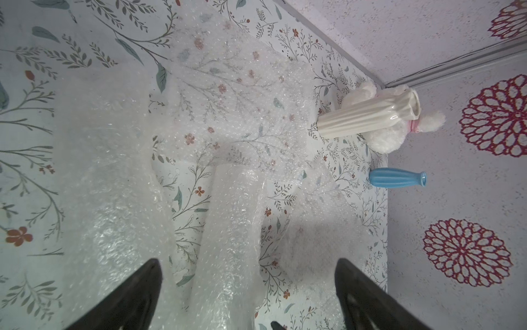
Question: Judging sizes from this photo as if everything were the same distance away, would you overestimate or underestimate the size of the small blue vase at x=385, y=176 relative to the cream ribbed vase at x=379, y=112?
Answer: underestimate

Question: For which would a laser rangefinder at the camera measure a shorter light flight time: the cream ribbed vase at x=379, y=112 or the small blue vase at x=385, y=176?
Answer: the cream ribbed vase

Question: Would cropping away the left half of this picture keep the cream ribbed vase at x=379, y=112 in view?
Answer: yes

